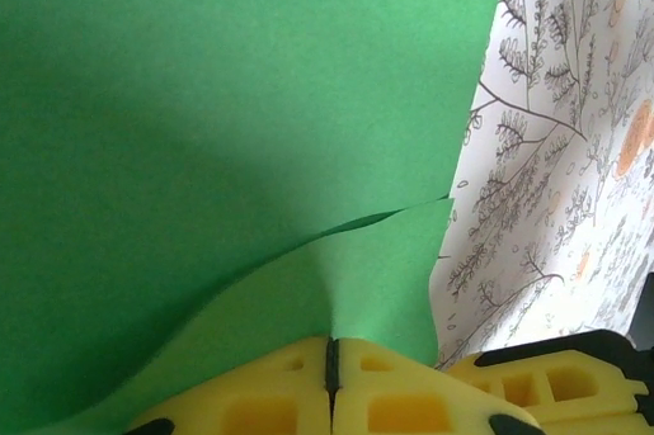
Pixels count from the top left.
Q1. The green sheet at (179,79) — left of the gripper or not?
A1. Yes

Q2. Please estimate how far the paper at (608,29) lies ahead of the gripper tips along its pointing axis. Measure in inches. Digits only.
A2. 3.6

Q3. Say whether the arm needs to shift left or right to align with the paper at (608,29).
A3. right

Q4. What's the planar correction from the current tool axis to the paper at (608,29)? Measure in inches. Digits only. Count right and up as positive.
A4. (3.5, 1.9)

